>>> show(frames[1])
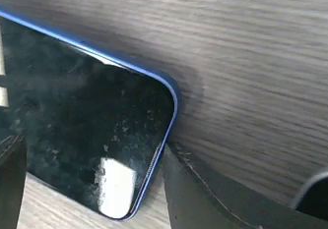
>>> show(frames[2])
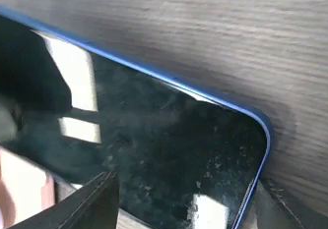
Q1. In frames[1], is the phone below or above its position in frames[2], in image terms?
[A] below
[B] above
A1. [B] above

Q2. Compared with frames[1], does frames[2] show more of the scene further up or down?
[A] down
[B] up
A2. [B] up

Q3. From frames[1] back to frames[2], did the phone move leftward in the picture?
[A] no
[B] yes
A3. [A] no

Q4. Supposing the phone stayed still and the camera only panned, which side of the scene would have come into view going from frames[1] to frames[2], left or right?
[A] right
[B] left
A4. [B] left

